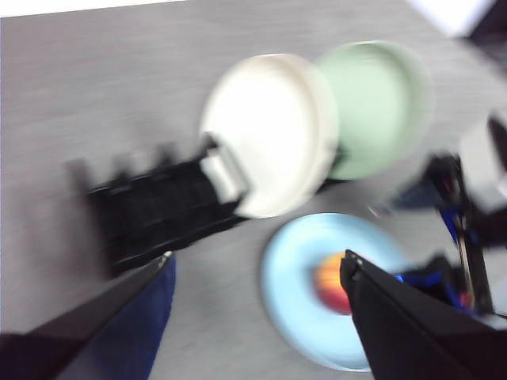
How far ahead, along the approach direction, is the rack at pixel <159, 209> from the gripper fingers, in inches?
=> About 12.0 in.
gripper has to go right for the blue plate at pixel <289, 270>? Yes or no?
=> Yes.
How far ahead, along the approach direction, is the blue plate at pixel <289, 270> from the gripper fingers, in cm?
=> About 28.4 cm, forward only.
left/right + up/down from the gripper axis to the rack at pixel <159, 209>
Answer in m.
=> The gripper should go 0.127 m to the left and 0.111 m down.
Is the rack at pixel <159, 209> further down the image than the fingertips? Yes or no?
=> No.
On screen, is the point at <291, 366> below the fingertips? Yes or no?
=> Yes.
